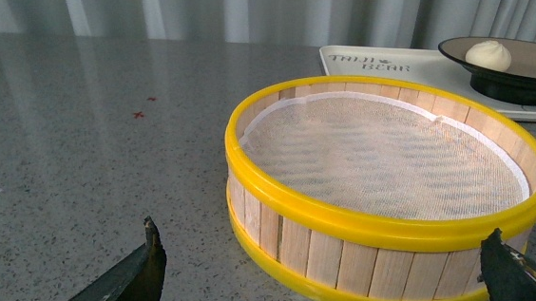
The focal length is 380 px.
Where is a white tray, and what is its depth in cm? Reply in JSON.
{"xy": [413, 65], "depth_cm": 65.3}
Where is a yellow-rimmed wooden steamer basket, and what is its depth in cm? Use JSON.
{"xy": [384, 266], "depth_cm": 18.9}
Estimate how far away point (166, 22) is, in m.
0.685
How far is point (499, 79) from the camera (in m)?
0.474
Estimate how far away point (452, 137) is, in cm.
33.0
